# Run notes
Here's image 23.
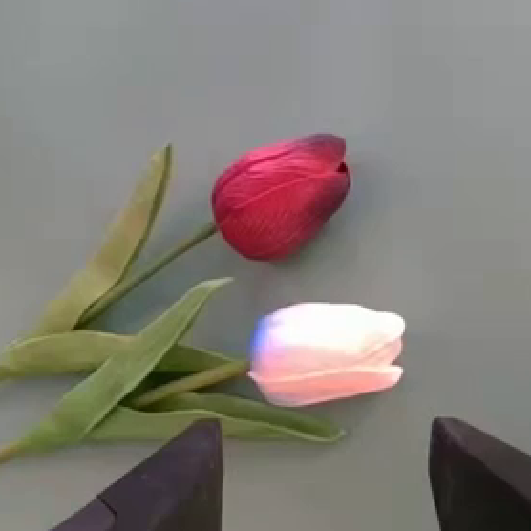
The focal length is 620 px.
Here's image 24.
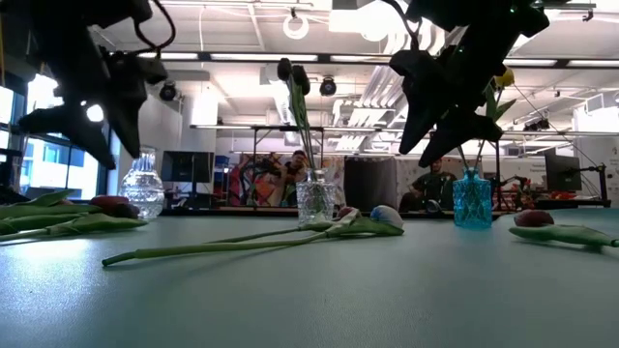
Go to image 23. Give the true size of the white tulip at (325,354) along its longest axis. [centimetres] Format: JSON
{"value_cm": 4}
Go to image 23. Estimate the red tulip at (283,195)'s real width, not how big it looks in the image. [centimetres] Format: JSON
{"value_cm": 4}
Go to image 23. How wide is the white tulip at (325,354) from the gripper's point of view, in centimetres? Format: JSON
{"value_cm": 3}
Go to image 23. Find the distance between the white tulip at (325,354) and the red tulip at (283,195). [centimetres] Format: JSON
{"value_cm": 5}
